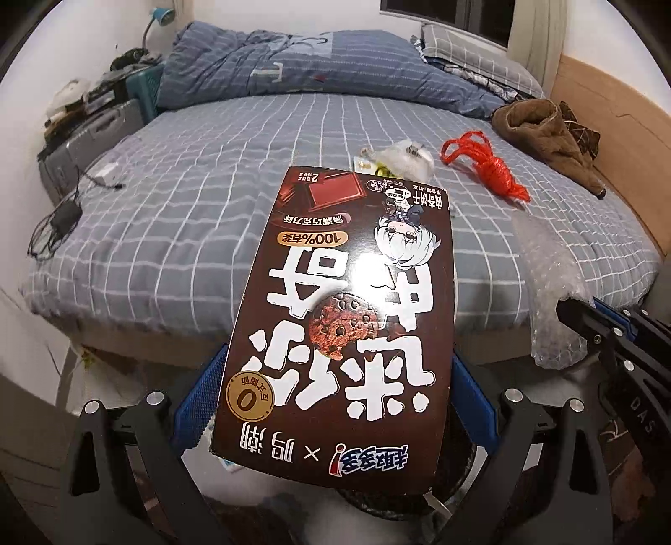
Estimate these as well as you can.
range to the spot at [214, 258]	25.5 centimeters
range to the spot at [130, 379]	62.1 centimeters
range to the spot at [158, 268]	25.0 centimeters
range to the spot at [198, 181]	34.8 centimeters
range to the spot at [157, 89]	68.3 centimeters
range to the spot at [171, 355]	38.7 centimeters
